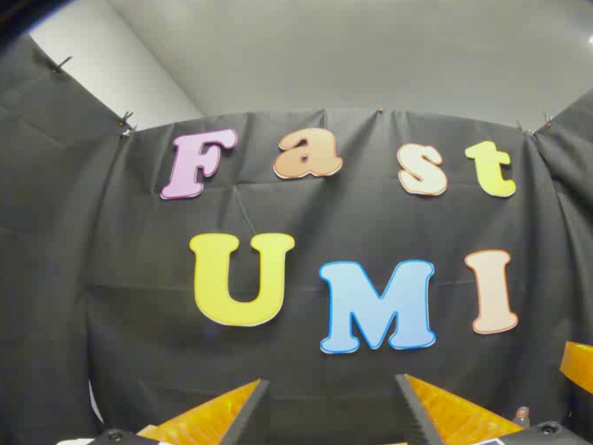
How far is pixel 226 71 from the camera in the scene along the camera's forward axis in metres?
2.126

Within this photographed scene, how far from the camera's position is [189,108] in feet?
8.221

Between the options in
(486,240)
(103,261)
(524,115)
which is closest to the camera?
(486,240)

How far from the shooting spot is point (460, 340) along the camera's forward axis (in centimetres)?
66.3

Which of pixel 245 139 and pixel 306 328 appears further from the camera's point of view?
pixel 245 139

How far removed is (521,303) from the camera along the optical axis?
0.617m

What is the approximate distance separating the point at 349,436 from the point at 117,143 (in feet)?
5.596

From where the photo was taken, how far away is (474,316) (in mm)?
674

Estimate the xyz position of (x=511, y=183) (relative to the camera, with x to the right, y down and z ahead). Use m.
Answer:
(0.725, -0.185, 0.747)

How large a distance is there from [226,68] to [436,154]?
2078 millimetres

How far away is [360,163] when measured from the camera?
98.1 centimetres

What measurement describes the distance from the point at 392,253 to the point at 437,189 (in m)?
0.302

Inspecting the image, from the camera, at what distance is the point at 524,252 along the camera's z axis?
2.186 feet

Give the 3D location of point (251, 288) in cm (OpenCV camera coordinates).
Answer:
(-14.9, 23.6, 87.0)

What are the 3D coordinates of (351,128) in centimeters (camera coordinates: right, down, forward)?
(20.0, -41.8, 101.7)

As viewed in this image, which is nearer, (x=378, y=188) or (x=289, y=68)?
(x=378, y=188)

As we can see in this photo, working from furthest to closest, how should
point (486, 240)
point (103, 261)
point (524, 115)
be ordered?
point (524, 115) → point (103, 261) → point (486, 240)

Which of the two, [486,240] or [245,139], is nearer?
[486,240]

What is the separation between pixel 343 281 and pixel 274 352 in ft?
1.098

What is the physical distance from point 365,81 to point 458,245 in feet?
6.567

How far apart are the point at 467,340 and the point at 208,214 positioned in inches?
38.74

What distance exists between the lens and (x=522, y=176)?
73.9 cm

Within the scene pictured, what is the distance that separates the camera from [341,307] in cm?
79.8
